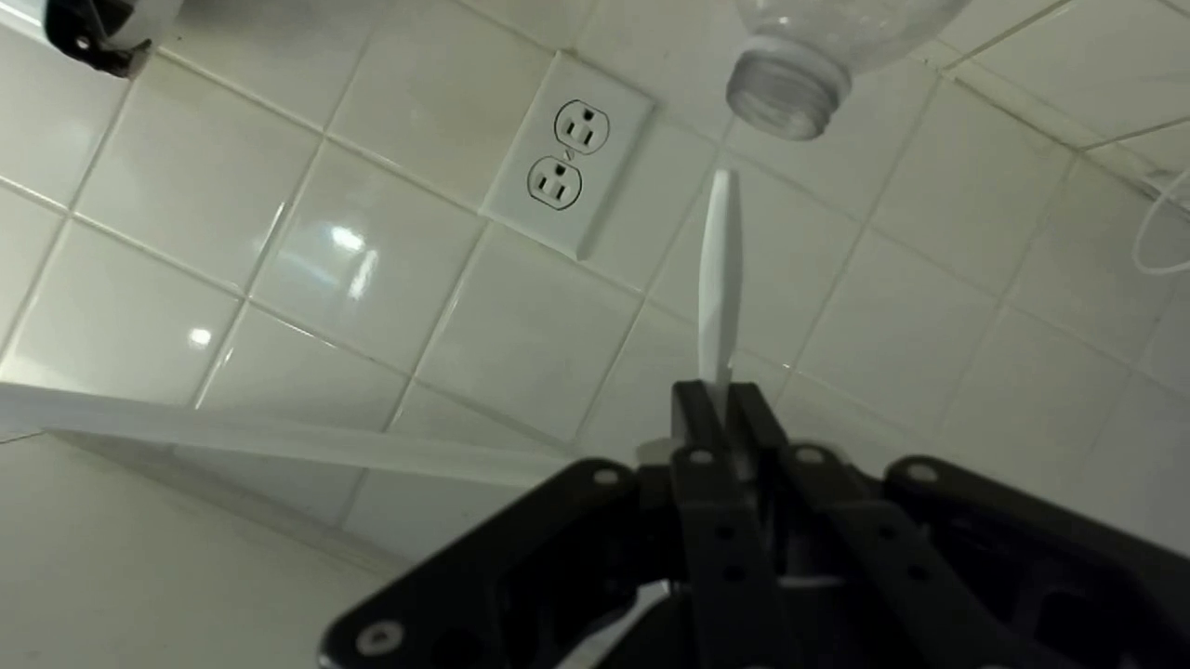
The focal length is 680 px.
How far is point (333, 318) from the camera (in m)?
0.424
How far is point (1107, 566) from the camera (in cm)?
9.5
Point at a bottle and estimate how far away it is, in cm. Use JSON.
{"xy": [820, 40], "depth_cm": 14.9}
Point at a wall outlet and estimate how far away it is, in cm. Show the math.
Position in the image: (588, 112)
Edge pixels: (529, 236), (605, 76)
Size in pixels = √((605 - 529)² + (236 - 76)²) = 177 px
Real size ≈ 11.0 cm
Distance = focal length × real size / size in pixels = 680 × 11.0 / 177 = 42.3 cm
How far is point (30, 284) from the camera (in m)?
0.408
